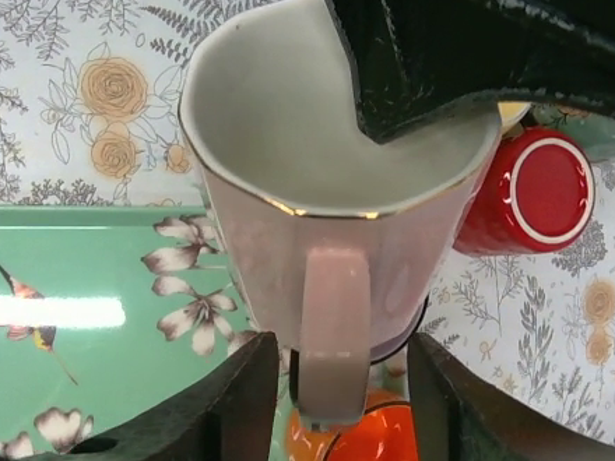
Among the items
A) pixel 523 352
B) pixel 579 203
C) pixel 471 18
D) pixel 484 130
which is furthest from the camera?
pixel 523 352

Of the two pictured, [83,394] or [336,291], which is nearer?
[336,291]

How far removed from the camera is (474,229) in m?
0.377

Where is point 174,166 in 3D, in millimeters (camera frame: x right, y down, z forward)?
(-86, -41, 367)

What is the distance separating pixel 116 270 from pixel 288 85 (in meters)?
0.221

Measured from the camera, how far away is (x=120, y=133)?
1.177 ft

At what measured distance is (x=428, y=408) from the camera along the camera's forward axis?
113mm

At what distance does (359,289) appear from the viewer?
0.403ft

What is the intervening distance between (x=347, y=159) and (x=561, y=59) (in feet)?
0.310

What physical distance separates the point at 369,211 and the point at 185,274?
264 mm

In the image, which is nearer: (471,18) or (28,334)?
(471,18)

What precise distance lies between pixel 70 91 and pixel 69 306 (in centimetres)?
13.2

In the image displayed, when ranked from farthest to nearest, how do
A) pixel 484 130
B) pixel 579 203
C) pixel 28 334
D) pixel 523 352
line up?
pixel 523 352 → pixel 579 203 → pixel 28 334 → pixel 484 130

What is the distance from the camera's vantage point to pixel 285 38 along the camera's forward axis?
0.547 feet

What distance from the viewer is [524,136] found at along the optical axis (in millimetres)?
352

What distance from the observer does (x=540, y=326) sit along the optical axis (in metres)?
0.450

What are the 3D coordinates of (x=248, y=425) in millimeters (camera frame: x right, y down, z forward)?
(-12, 39, 107)

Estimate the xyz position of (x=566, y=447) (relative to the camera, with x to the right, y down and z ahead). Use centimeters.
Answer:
(3.4, 2.8, 6.6)

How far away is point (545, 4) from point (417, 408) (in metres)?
0.091

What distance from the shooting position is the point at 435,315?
420 mm

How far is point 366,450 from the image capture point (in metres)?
0.368

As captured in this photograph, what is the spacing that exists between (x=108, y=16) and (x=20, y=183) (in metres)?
0.117

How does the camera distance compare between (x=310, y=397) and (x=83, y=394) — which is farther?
(x=83, y=394)
